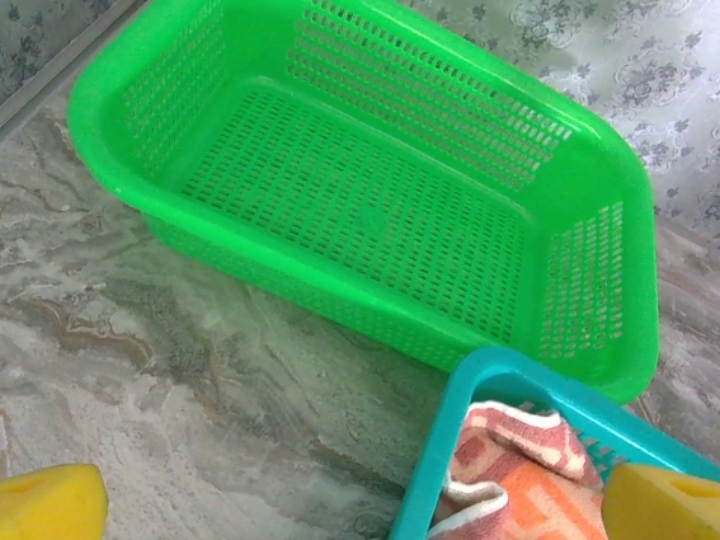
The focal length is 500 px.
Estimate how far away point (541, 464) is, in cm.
26.6
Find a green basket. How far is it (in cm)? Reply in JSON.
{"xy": [338, 153], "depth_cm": 42.7}
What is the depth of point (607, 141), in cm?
40.8
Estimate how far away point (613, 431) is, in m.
0.265
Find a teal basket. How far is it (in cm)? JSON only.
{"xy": [494, 374], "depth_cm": 25.6}
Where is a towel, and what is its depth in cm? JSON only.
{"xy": [516, 539], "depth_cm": 26.7}
